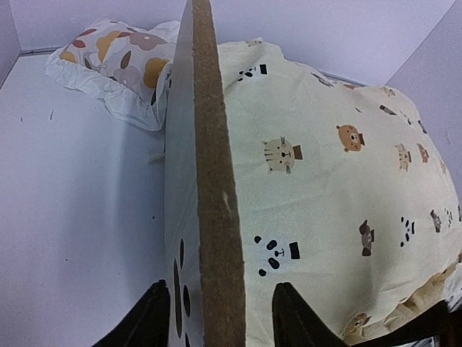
Prompt: In 3D, how far are the fingertips from the quilt at (325,166) in mm?
Response: approximately 150mm

Prompt: Before grasping the pillow at (109,58), what lateral and vertical alignment move is needed in mm?
Response: 200mm to the left, then 105mm up

Prompt: Would the hand remain short of the pillow at (109,58) following a 180mm forward move along its axis? (yes/no)
Response: yes

